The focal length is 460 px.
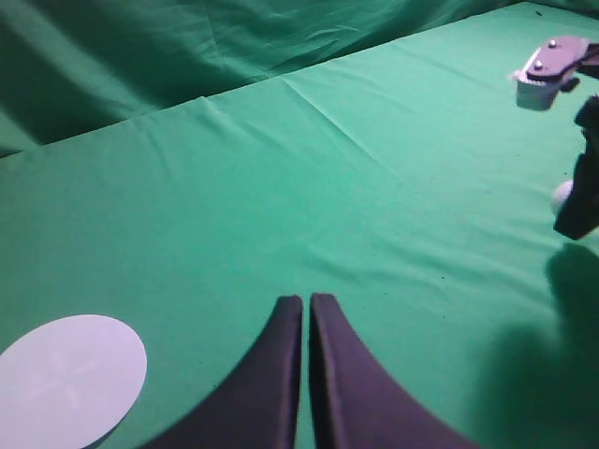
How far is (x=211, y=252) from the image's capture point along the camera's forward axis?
37.3 cm

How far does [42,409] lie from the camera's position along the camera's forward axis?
0.277 meters

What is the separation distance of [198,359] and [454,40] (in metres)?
0.534

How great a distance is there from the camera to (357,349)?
0.293ft

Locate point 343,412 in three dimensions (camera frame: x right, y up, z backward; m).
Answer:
(0.006, -0.030, -0.069)

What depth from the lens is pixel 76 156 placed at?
18.30 inches

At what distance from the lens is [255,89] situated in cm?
54.3

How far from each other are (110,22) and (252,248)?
10.19 inches

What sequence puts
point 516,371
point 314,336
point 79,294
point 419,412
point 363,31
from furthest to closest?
1. point 363,31
2. point 79,294
3. point 516,371
4. point 314,336
5. point 419,412

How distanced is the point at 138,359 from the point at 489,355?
0.225m

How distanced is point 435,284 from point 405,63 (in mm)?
348

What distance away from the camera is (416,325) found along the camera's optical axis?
31.0 cm

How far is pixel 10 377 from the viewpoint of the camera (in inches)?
11.47

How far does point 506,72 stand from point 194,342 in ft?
1.581

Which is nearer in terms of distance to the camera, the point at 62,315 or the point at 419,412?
the point at 419,412

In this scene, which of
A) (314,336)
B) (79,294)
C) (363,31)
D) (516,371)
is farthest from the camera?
(363,31)

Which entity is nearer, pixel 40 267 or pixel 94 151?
pixel 40 267

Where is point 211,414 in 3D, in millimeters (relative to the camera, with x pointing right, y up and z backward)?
(-13, -30, -67)

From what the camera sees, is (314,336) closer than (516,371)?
Yes

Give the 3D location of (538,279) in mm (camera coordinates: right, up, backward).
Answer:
(170, -48, -332)

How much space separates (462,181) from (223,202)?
0.717ft

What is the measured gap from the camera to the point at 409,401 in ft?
0.239

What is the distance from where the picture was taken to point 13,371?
0.966 feet
